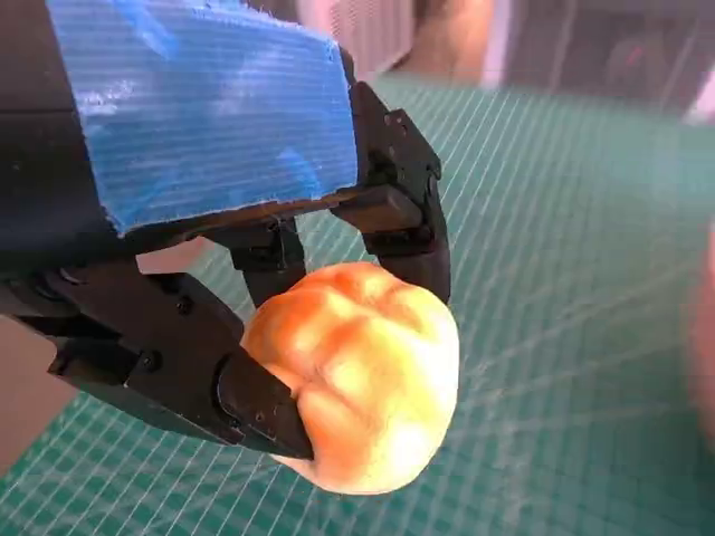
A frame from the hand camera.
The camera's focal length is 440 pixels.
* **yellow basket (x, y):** Yellow basket not visible.
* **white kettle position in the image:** White kettle not found.
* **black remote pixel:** No black remote visible.
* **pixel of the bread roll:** (x=358, y=391)
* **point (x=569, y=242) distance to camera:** 262 millimetres.
